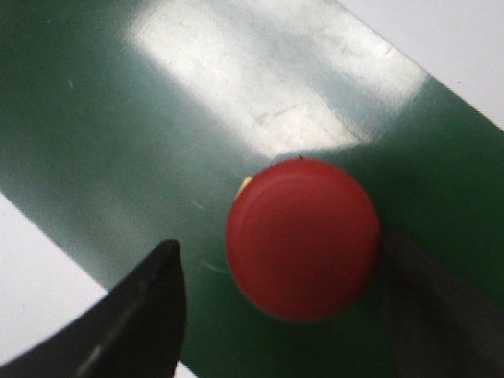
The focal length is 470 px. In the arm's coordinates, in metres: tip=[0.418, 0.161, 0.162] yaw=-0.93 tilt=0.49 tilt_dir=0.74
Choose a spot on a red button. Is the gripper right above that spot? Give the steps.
Red button: pixel (302, 238)
Spot straight below the gripper: (289, 268)
Error right in the image ≈ 0.003 m
Error up in the image ≈ 0.008 m
Image right, in the arm's axes = (cos(yaw), sin(yaw)) = (cos(-0.93), sin(-0.93)) = (0.598, -0.802)
Image up, in the arm's axes = (-sin(yaw), cos(yaw)) = (0.802, 0.598)
Move = error right × image right + error up × image up = 0.003 × (0.598, -0.802) + 0.008 × (0.802, 0.598) = (0.008, 0.002) m
Target = tip + move = (0.418, 0.161) + (0.008, 0.002) = (0.426, 0.163) m
Length of the move = √(0.008² + 0.002²) = 0.008 m
Lined up (within 0.02 m)? 0.008 < 0.02, so yes
